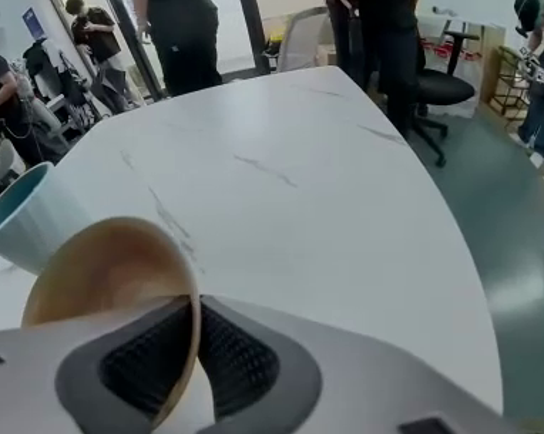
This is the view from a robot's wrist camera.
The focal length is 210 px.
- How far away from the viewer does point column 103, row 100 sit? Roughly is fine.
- 178 centimetres.
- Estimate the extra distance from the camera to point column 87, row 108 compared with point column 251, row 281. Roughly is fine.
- 190 centimetres.
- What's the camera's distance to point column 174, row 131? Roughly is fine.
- 33 centimetres.
